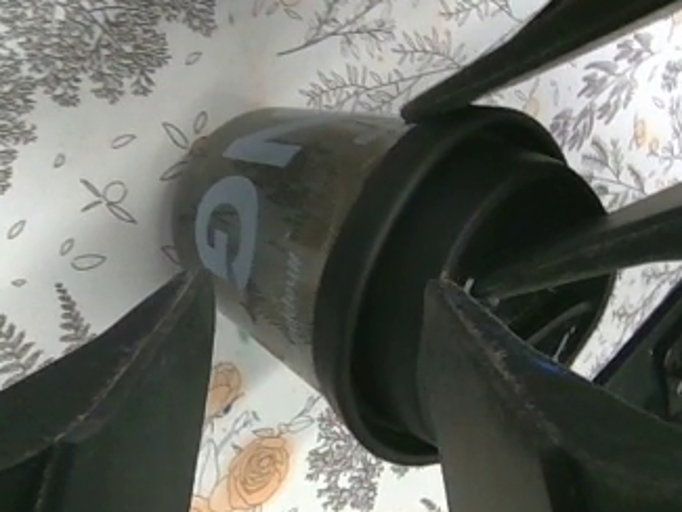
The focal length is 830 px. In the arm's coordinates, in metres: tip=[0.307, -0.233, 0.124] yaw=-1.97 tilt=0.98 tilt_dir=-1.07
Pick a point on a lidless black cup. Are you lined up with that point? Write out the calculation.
Lidless black cup: at (324, 219)
Going straight down, the gripper lands at: (60, 210)
Error right in the image ≈ 0.021 m
Error up in the image ≈ 0.008 m
Image right, in the arm's axes = (cos(yaw), sin(yaw)) = (cos(-1.97), sin(-1.97)) = (-0.389, -0.921)
Image up, in the arm's axes = (-sin(yaw), cos(yaw)) = (0.921, -0.389)
Move = error right × image right + error up × image up = 0.021 × (-0.389, -0.921) + 0.008 × (0.921, -0.389) = (-0.001, -0.022) m
New position = tip + move = (0.307, -0.233) + (-0.001, -0.022) = (0.306, -0.255) m
Distance to move = √((-0.001)² + (-0.022)²) = 0.022 m
Lined up (within 0.02 m)? 0.022 ≥ 0.02, so no
